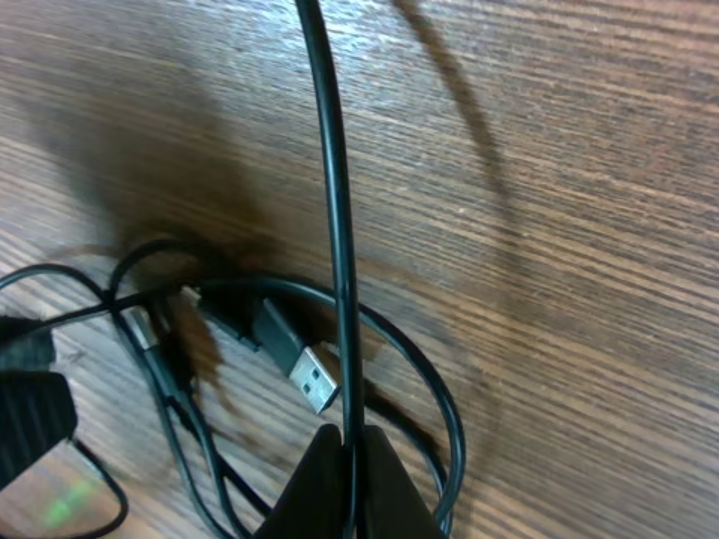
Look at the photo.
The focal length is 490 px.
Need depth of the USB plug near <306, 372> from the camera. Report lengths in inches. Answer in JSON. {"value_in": 5.1}
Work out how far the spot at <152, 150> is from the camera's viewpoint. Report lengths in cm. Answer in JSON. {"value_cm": 13.1}
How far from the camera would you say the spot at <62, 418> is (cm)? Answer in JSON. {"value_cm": 11.1}
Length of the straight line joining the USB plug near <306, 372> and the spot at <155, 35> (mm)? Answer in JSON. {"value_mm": 93}
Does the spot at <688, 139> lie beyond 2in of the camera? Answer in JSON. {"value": true}
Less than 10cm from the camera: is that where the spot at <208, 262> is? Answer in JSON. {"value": false}
